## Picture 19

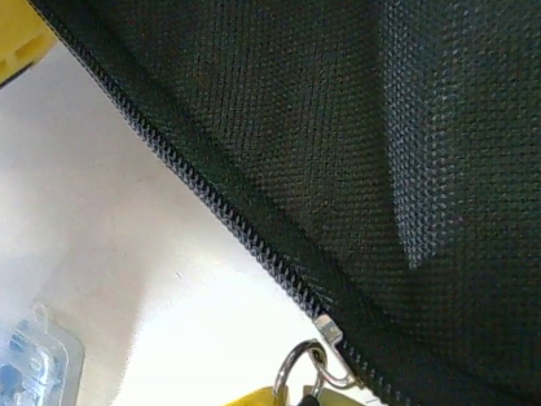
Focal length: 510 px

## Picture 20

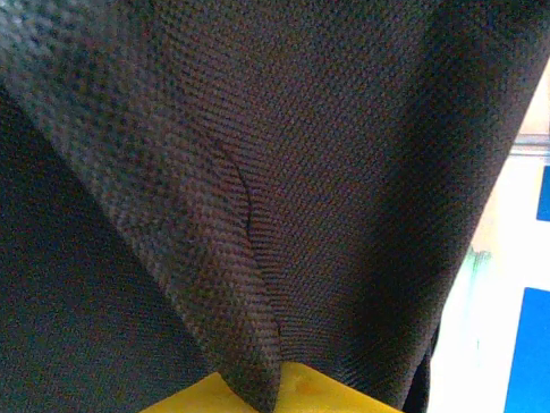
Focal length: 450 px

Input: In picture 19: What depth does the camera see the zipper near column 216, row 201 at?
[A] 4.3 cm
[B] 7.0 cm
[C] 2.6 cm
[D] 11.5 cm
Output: [D] 11.5 cm
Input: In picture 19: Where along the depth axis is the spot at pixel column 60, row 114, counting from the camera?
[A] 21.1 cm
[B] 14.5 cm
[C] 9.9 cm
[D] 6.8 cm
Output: [A] 21.1 cm
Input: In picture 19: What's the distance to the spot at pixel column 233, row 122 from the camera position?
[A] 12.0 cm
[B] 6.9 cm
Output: [A] 12.0 cm
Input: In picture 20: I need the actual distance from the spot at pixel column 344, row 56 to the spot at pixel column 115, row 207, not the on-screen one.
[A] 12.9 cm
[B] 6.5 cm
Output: [B] 6.5 cm
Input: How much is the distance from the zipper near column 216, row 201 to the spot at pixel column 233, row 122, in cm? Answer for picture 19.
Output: 2.0 cm
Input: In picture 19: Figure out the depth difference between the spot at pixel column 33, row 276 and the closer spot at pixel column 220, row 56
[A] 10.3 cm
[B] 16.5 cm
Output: [A] 10.3 cm
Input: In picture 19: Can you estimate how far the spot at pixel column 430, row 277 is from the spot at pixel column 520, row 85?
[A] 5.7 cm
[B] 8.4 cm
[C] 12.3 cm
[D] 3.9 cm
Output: [D] 3.9 cm
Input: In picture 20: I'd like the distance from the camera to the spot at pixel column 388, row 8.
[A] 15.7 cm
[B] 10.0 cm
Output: [B] 10.0 cm
